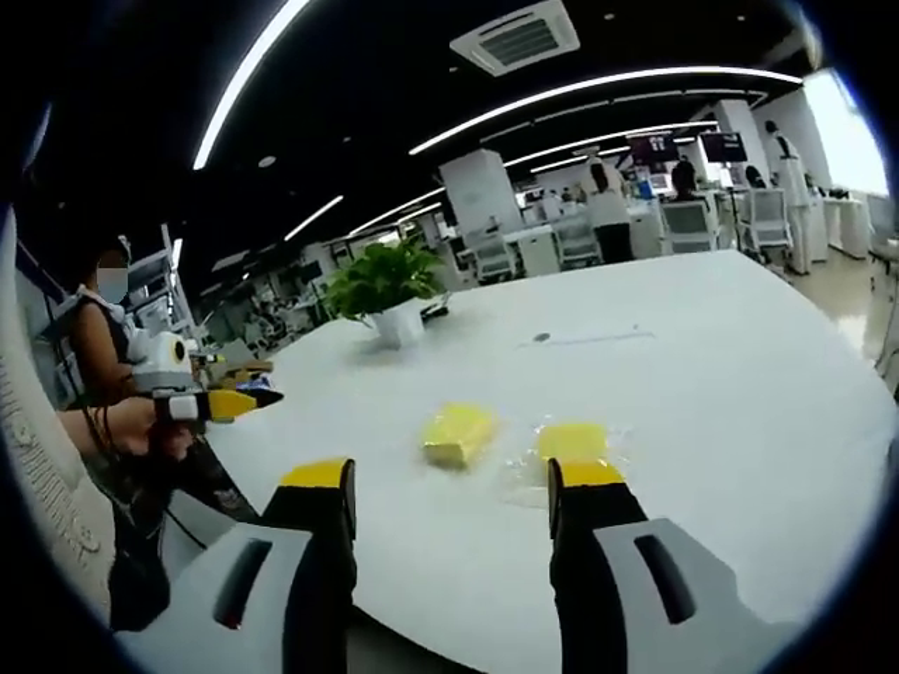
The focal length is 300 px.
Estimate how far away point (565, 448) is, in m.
0.283
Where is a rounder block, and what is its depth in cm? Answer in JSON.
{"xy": [572, 441], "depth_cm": 28.6}
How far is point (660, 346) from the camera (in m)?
0.431
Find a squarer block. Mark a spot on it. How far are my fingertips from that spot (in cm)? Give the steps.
Where the fingertips would meet: pixel (475, 453), depth ≈ 12.8 cm
Squarer block: pixel (460, 433), depth ≈ 37.4 cm
Forward = object depth - fingertip depth = 37.4 - 12.8 = 24.6 cm
Right of the fingertips ≈ 0.1 cm
Down from the fingertips ≈ 7.7 cm
Straight-line distance = sqrt(forward^2 + right^2 + down^2) = sqrt(24.6^2 + 0.1^2 + 7.7^2) = 25.8 cm
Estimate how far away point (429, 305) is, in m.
1.201
